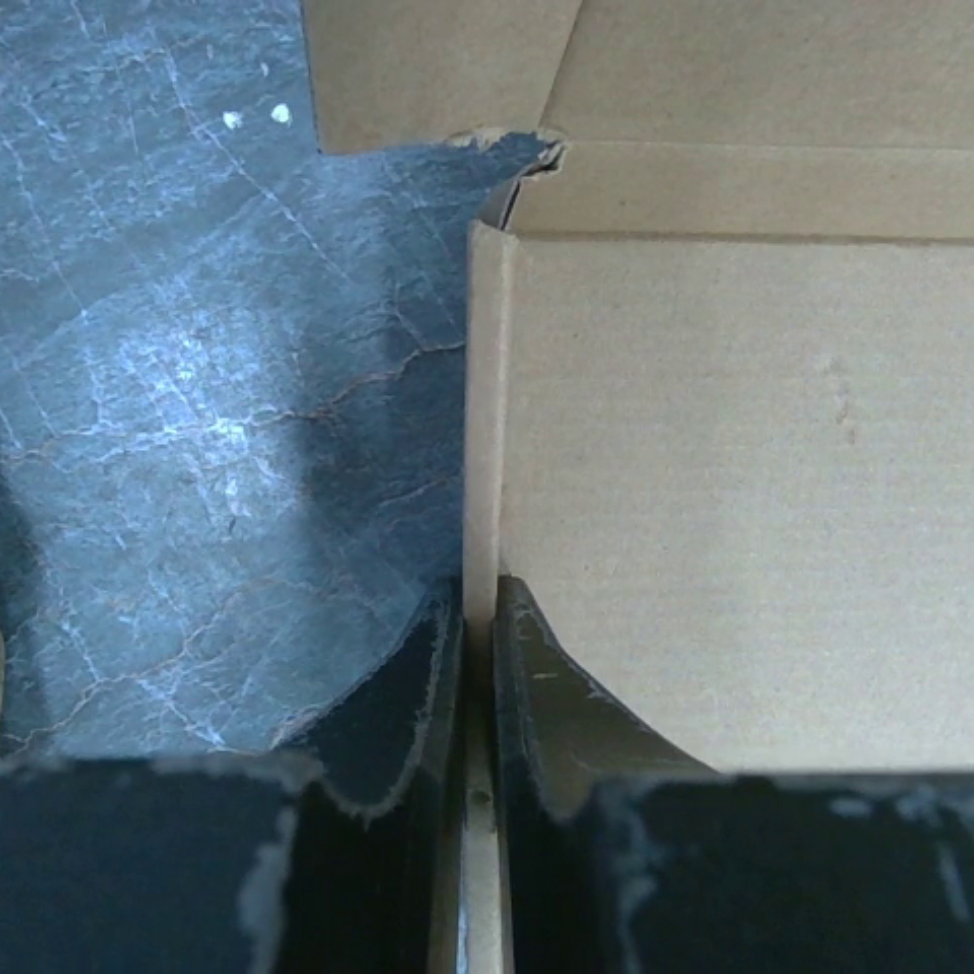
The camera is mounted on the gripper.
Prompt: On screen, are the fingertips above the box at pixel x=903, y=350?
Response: no

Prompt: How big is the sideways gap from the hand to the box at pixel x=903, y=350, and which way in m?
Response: right: 0.073

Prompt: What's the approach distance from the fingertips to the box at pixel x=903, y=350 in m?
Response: 0.032

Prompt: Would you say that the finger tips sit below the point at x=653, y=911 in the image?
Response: no

